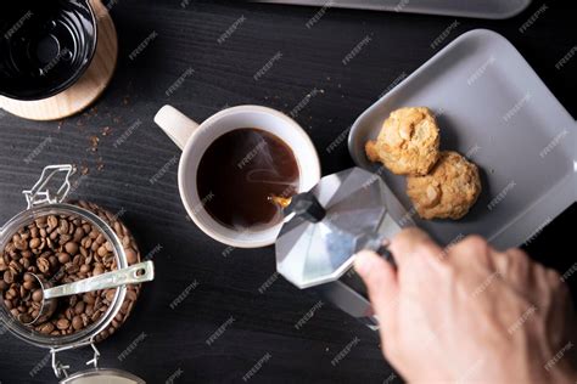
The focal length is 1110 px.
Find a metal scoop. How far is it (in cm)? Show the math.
Location: (85, 287)
Edges: (20, 318), (153, 265)
Size in the image = sqrt((153 - 20)^2 + (318 - 265)^2) = 143 px
Actual size: about 9.2 cm
Distance = focal length * actual size / size in the image = 1110 * 9.2 / 143 = 71.4 cm
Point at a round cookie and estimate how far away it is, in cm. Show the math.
Location: (446, 187)
Edges: (415, 207), (477, 169)
Size in the image = sqrt((477 - 415)^2 + (207 - 169)^2) = 73 px
Actual size: about 4.9 cm
Distance = focal length * actual size / size in the image = 1110 * 4.9 / 73 = 74.5 cm
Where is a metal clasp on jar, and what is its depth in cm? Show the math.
Location: (44, 186)
Edges: (28, 205), (73, 165)
Size in the image = sqrt((73 - 28)^2 + (205 - 165)^2) = 60 px
Actual size: about 4.1 cm
Distance = focal length * actual size / size in the image = 1110 * 4.1 / 60 = 75.8 cm
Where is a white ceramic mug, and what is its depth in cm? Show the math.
Location: (214, 130)
Edges: (155, 122), (318, 181)
Size in the image = sqrt((318 - 155)^2 + (181 - 122)^2) = 173 px
Actual size: about 11.4 cm
Distance = focal length * actual size / size in the image = 1110 * 11.4 / 173 = 73.1 cm
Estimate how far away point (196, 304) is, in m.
0.768
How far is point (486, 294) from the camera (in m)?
0.612
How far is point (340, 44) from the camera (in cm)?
77.6
